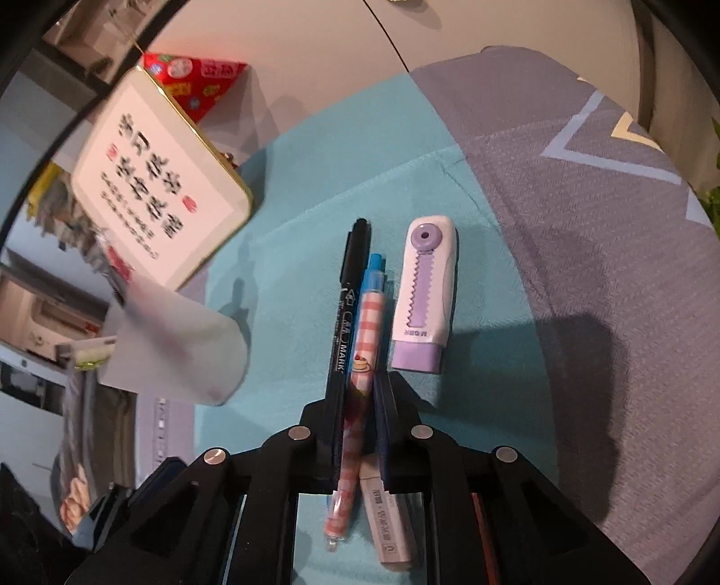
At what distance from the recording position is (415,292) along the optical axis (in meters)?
0.123

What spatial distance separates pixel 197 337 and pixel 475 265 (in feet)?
0.540

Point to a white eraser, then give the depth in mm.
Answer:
(391, 517), 93 mm

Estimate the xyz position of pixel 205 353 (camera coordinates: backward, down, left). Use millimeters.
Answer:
(-155, 29, 96)

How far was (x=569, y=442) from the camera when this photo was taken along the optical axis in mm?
77

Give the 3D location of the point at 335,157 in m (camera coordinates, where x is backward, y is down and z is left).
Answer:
(-0.221, -0.134, 0.020)

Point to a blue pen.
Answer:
(375, 266)

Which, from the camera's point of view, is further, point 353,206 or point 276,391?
point 353,206

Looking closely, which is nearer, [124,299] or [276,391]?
[124,299]

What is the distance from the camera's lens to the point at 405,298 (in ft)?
0.408

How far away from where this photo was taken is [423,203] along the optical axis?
0.508ft

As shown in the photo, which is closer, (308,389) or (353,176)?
(308,389)

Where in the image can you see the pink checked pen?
[360, 341]

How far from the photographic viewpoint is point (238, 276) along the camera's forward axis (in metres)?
0.228

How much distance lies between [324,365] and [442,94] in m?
0.247

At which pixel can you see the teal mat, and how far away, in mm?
(293,224), 212 mm

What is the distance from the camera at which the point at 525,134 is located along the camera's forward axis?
133 mm

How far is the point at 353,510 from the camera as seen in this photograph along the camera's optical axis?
0.361 feet

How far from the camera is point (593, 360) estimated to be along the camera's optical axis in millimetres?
84

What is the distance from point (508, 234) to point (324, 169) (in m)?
0.168

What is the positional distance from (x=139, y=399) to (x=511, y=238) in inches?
17.20

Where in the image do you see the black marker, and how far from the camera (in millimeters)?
[348, 293], 150 millimeters

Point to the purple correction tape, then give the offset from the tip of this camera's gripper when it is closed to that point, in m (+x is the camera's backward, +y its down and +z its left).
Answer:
(425,296), offset (0.010, -0.041, -0.029)
